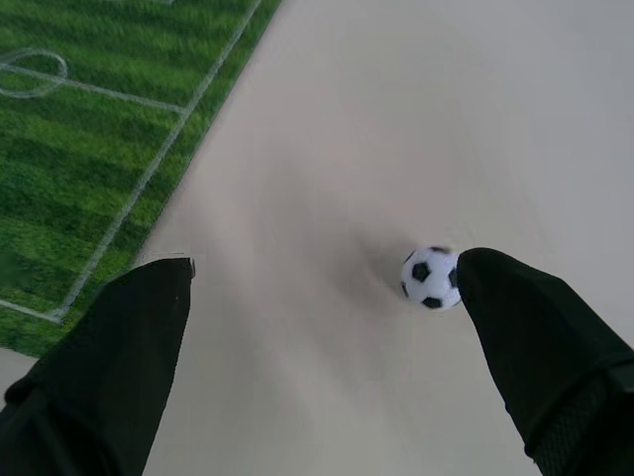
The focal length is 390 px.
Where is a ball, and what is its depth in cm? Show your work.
Location: (431, 277)
Edge pixels: (429, 247), (431, 308)
Apparent size = sqrt((431 - 429)**2 + (308 - 247)**2) = 61 px
Physical size ~ 2.1 cm
Depth = focal length * physical size / apparent size = 390 * 2.1 / 61 = 13.4 cm
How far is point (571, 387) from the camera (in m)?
0.061
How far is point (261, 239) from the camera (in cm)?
16.0
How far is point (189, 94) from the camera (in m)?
0.193
